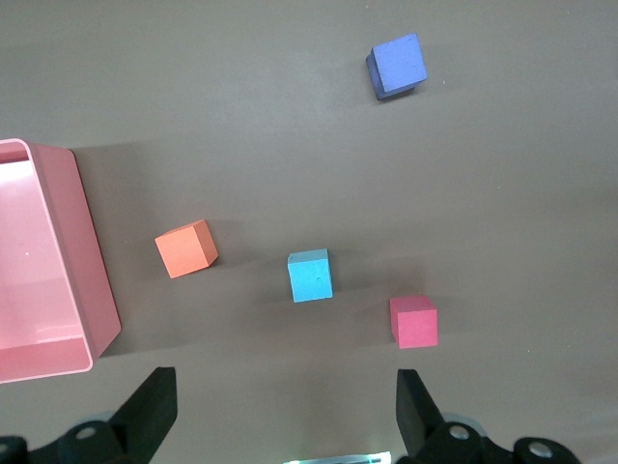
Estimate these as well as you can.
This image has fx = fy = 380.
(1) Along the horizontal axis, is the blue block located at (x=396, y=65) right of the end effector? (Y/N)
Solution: Y
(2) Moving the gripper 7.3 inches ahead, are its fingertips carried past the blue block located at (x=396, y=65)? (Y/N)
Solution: N
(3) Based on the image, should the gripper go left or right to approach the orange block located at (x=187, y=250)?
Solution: left
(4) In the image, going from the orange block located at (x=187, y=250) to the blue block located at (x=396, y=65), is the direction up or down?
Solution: up
